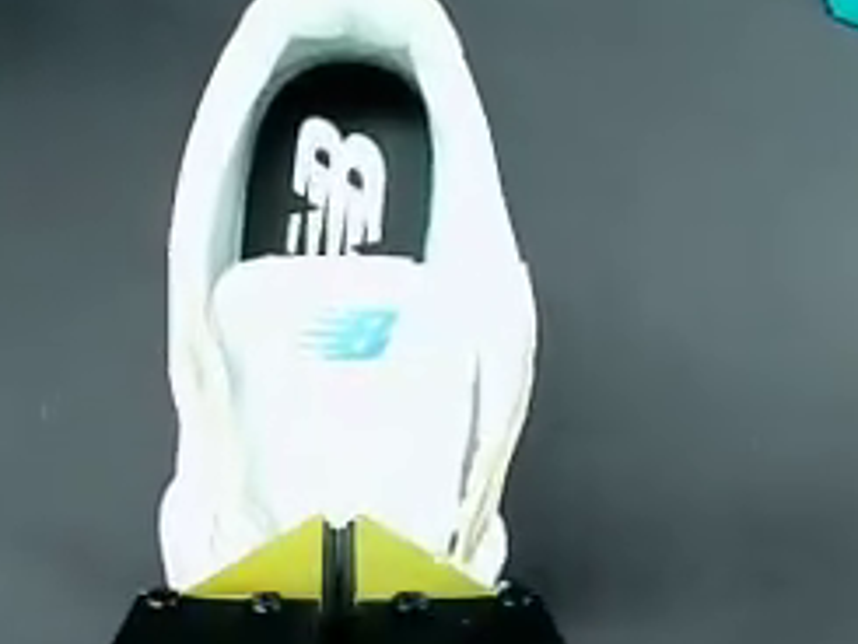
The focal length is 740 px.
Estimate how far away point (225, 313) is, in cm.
17.0
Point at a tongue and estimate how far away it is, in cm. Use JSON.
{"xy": [351, 351], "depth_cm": 16.1}
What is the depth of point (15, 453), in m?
0.252
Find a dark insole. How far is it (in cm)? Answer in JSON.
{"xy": [344, 148], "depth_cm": 23.1}
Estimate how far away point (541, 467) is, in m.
0.261
